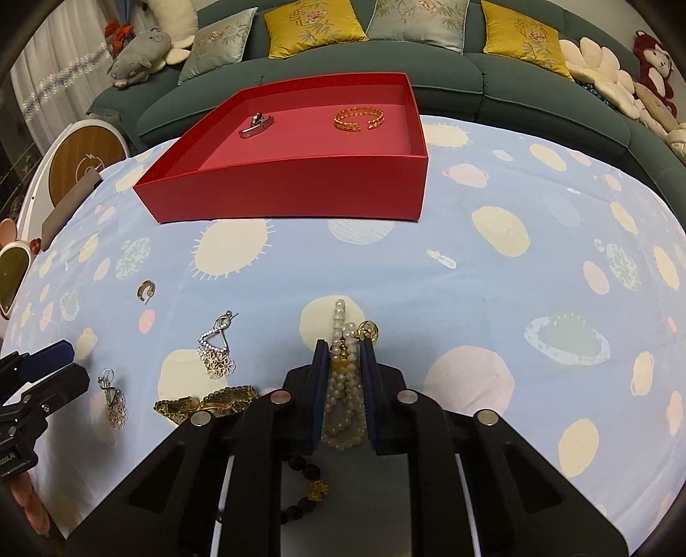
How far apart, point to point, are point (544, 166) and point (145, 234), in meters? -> roughly 0.423 meters
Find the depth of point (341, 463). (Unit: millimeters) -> roughly 98 millimeters
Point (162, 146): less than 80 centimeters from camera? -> yes
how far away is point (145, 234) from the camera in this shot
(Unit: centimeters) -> roughly 20.8 centimeters
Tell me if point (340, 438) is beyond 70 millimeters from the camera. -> yes
